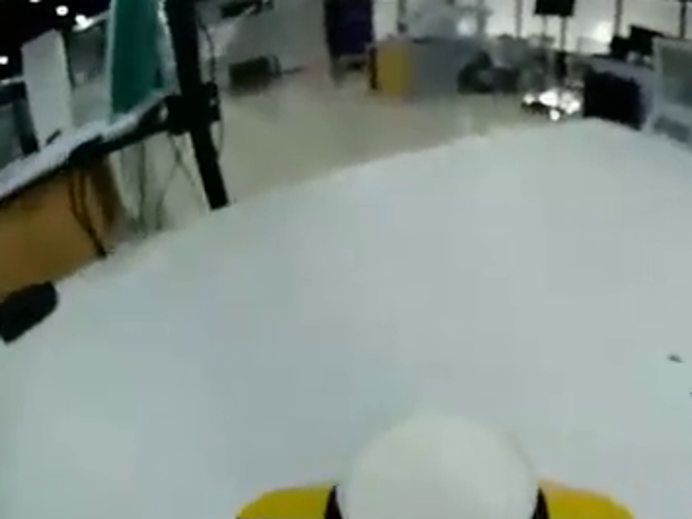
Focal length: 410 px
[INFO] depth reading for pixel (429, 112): 4361 millimetres
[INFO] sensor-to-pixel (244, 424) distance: 230 millimetres
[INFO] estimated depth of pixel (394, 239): 387 millimetres
